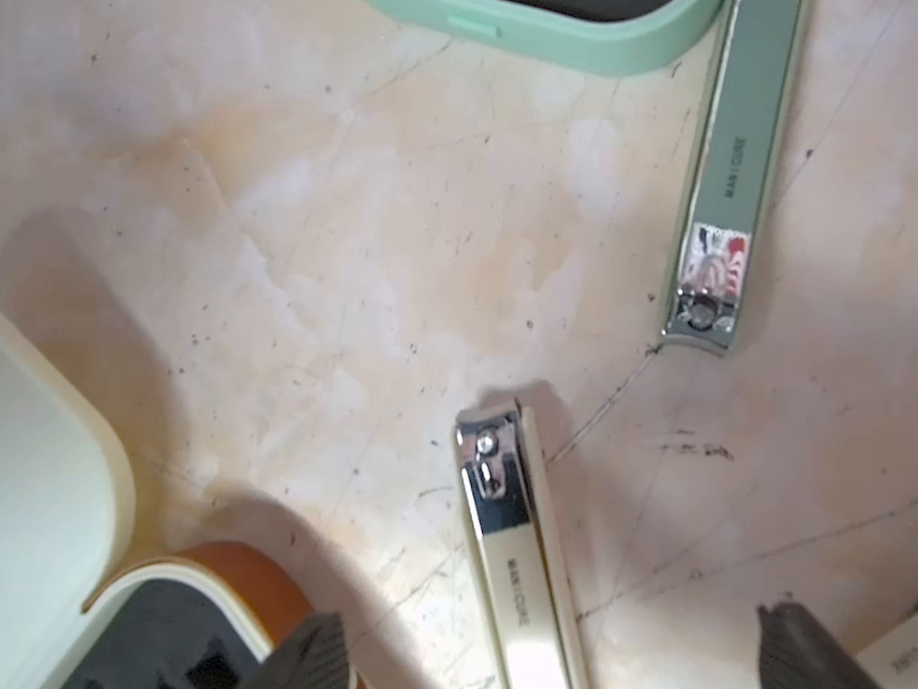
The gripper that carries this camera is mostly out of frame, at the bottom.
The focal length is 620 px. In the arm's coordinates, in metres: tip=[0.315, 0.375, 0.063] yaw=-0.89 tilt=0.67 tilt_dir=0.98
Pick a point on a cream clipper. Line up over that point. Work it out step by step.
Cream clipper: pixel (531, 631)
Spot straight below the gripper: (589, 590)
Error right in the picture ≈ -0.013 m
Error up in the picture ≈ -0.008 m
Picture right, in the arm's axes = (cos(yaw), sin(yaw)) = (cos(-0.89), sin(-0.89)) = (0.629, -0.777)
Picture up, in the arm's axes = (-sin(yaw), cos(yaw)) = (0.777, 0.629)
Move = error right × picture right + error up × picture up = -0.013 × (0.629, -0.777) + (-0.008) × (0.777, 0.629) = (-0.014, 0.005) m
Goal = tip + move = (0.315, 0.375) + (-0.014, 0.005) = (0.301, 0.380) m
Distance to move = √((-0.014)² + 0.005²) = 0.015 m
Lined up to begin with (within 0.02 m)? 0.015 < 0.02, so yes
